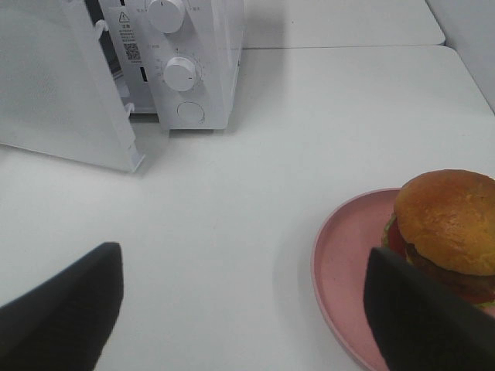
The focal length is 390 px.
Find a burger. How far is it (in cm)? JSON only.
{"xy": [441, 227], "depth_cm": 26.9}
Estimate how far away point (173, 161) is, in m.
0.501
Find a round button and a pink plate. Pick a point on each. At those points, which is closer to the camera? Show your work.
Round button: pixel (189, 111), depth ≈ 50.9 cm
Pink plate: pixel (351, 231), depth ≈ 38.9 cm
Compare the depths: 38.9 < 50.9
Closer: pink plate
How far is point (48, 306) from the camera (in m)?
0.078
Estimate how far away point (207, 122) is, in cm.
52.2
